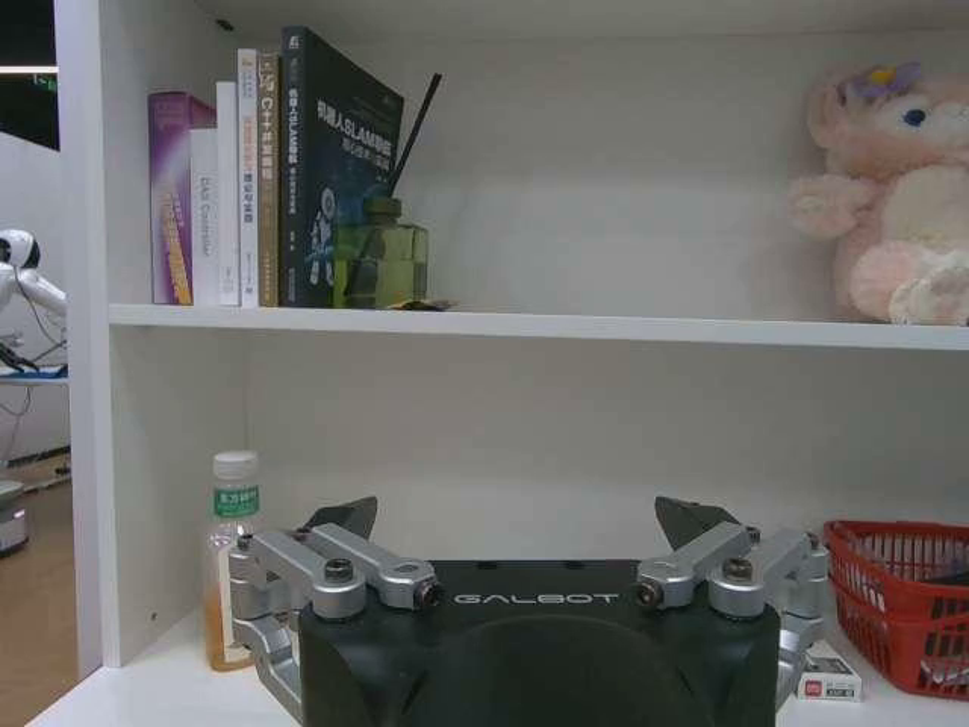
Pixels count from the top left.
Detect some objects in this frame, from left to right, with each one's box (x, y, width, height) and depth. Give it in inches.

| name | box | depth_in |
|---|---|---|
| book | [148, 92, 67, 214] | 22.3 |
| book | [189, 129, 31, 177] | 22.2 |
| book | [217, 82, 24, 224] | 21.7 |
| book | [236, 48, 23, 259] | 21.5 |
| book | [257, 51, 23, 256] | 21.6 |
| book | [280, 26, 123, 281] | 24.0 |
| green glass bottle | [333, 197, 95, 112] | 24.0 |
| pink plush toy | [790, 64, 179, 262] | 22.6 |
| small white box | [796, 641, 66, 60] | 21.5 |
| red plastic basket | [825, 521, 144, 179] | 21.3 |

